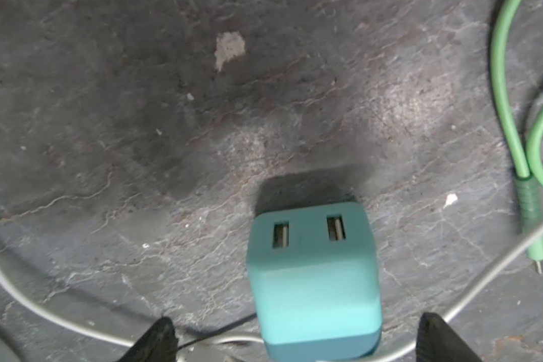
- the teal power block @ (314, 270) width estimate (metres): 0.038
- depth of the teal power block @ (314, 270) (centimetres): 9.9
